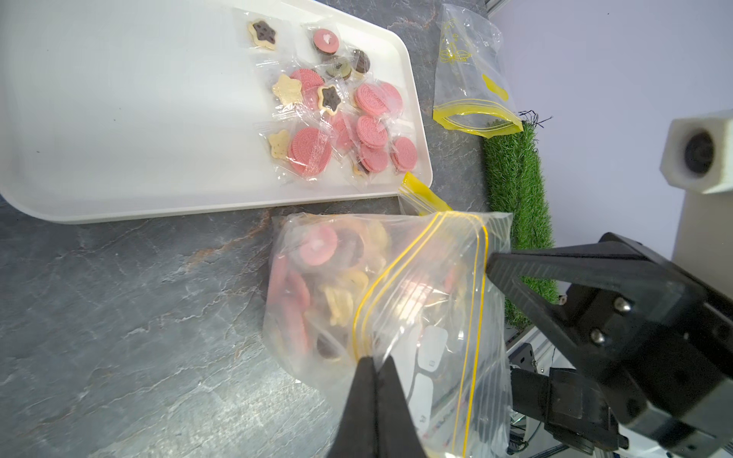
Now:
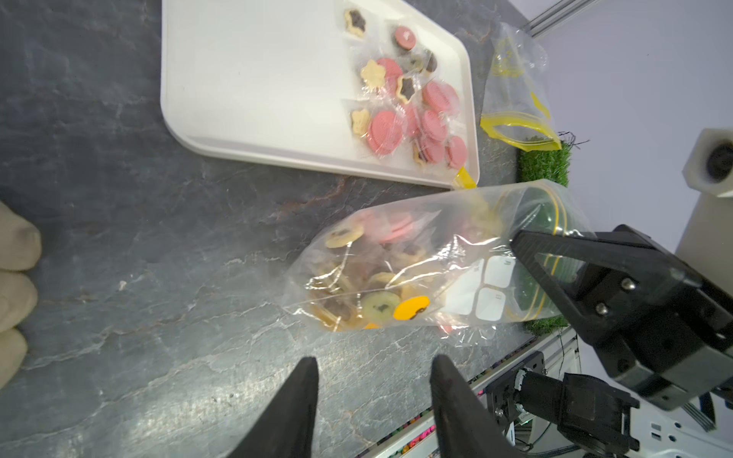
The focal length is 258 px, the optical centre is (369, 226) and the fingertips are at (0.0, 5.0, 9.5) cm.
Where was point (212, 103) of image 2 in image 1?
[79, 162]
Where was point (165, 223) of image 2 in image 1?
[35, 309]
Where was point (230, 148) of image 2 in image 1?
[106, 211]
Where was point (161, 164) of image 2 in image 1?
[22, 243]
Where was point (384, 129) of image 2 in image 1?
[308, 149]
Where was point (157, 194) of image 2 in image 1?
[21, 278]
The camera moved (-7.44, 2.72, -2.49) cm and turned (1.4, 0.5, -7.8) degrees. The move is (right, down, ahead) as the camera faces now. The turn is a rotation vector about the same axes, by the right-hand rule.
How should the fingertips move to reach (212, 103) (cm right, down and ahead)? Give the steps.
In image 1: (79, 162)
Lens distortion: small
Without the rotation = (79, 162) rotated by (-1.4, -0.5, 7.8) degrees = (87, 129)
Parallax in x = 87 - 212 = -125 px
Pixels from centre = 87 - 369 = -282 px
Depth = (focal length * move right - pixels from centre * move ahead) / parallax = (258 * (-7.44) - (-282) * (-2.49)) / (-125) = (-1919.52 - 702.18) / (-125) = -2621.7 / (-125) = 21.0 cm
Right of the camera: about -12.8 cm
Down from the camera: about -9.4 cm
Offset = (right, down, depth) - fingertips = (-12.8, -9.4, 21.0) - (0.0, 5.0, 9.5) = (-12.8, -14.4, 11.5) cm
Is that point where the fingertips would close? no
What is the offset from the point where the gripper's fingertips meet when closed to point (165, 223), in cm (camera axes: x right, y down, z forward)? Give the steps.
In image 1: (35, 309)
Lens distortion: small
Without the rotation = (35, 309) rotated by (-1.4, -0.5, 7.8) degrees = (18, 270)
Parallax in x = 18 - 165 = -147 px
Pixels from centre = 18 - 369 = -351 px
Depth = (focal length * move right - pixels from centre * move ahead) / parallax = (258 * (-7.44) - (-351) * (-2.49)) / (-147) = (-1919.52 - 873.99) / (-147) = -2793.51 / (-147) = 19.0 cm
Right of the camera = (x - centre x) * depth / focal length = (165 - 369) * 19.0 / 258 = -15.0 cm
Down from the camera = (y - centre y) * depth / focal length = (223 - 226) * 19.0 / 258 = -0.2 cm
Offset = (right, down, depth) - fingertips = (-15.0, -0.2, 19.0) - (0.0, 5.0, 9.5) = (-15.0, -5.2, 9.5) cm
Is that point where the fingertips would close? no
